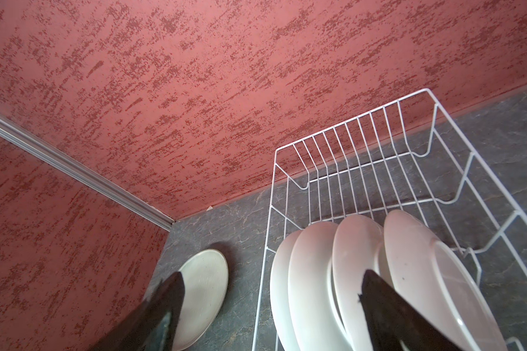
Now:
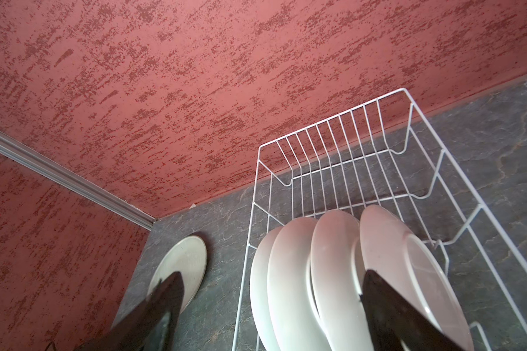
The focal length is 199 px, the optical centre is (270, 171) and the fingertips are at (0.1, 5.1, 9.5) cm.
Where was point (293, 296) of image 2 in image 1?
[313, 300]
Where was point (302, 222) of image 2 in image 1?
[321, 226]
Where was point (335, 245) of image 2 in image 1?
[357, 251]
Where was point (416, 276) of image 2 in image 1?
[447, 286]
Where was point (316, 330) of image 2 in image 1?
[338, 336]
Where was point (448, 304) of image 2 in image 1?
[481, 317]
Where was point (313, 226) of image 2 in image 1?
[333, 230]
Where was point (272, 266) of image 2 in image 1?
[292, 269]
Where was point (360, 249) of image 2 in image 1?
[385, 255]
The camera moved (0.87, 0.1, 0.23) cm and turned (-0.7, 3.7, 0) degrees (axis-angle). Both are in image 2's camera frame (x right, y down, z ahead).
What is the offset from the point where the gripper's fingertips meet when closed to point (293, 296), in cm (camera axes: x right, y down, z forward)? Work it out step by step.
Same point in image 1: (313, 300)
Lens distortion: small
With the camera's turn undone = (313, 300) rotated by (0.7, -3.7, 0) degrees = (299, 295)
Parallax in x = 299 - 293 = 6 px, too small to triangulate
Estimated depth ≈ 22.1 cm
Right of the camera ≈ 2.6 cm
Down from the camera ≈ 13.0 cm
From the fingertips = (right, down, depth) - fingertips = (2.6, 13.0, 22.1) - (0.1, 5.1, 9.5) = (2.5, 7.9, 12.6) cm
Would the fingertips close on that exact spot? no
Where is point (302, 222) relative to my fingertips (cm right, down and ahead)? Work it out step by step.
Same point in image 1: (321, 226)
Lens distortion: small
With the camera's turn undone = (321, 226) rotated by (0.7, -3.7, 0) degrees = (307, 223)
Parallax in x = 307 - 302 = 5 px, too small to triangulate
Estimated depth ≈ 29.5 cm
Right of the camera ≈ 4.8 cm
Down from the camera ≈ 7.0 cm
From the fingertips = (right, down, depth) - fingertips = (4.8, 7.0, 29.5) - (0.1, 5.1, 9.5) = (4.7, 1.9, 20.0) cm
Would the fingertips close on that exact spot? no
